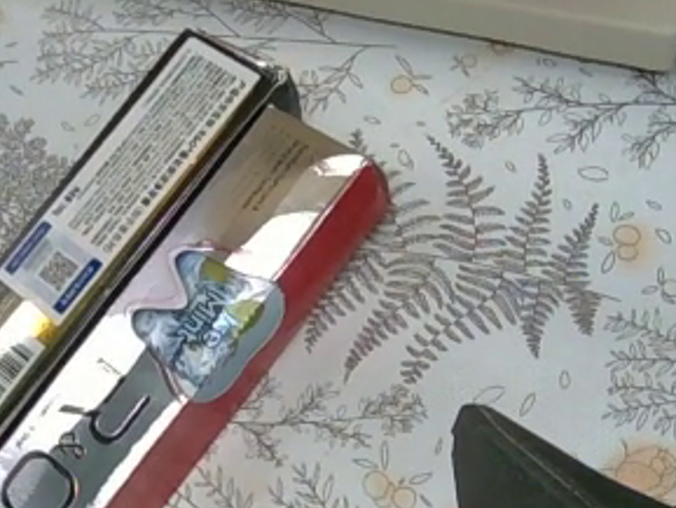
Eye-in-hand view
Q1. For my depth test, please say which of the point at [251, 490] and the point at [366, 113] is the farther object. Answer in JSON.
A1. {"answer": "point at [366, 113]"}

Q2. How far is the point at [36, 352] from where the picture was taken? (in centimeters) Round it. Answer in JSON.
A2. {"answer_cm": 32}

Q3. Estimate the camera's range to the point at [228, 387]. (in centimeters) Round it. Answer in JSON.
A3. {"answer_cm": 32}

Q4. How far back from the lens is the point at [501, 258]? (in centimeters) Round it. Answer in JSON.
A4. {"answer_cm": 35}

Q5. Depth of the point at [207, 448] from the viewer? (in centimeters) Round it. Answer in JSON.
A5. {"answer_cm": 33}

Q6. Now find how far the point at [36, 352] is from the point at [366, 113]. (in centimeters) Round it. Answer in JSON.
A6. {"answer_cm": 16}

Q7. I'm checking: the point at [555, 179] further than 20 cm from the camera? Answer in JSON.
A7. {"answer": true}

